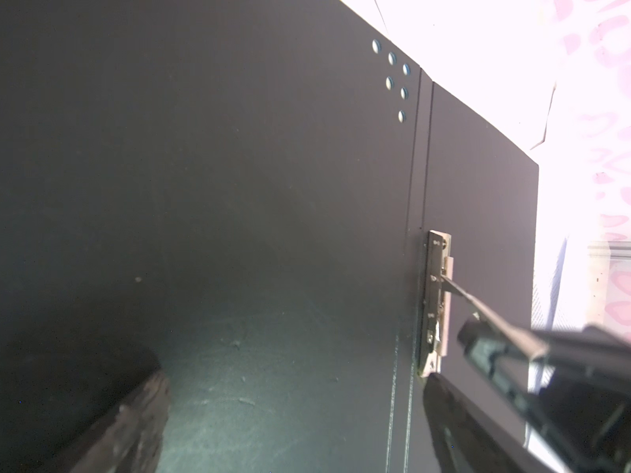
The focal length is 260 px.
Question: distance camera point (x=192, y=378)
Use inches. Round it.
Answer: about 4 inches

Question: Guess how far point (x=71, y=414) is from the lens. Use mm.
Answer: about 75 millimeters

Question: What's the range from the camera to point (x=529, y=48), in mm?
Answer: about 332 millimeters

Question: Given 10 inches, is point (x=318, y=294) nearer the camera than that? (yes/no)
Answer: yes

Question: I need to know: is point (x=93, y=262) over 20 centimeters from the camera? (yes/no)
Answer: no

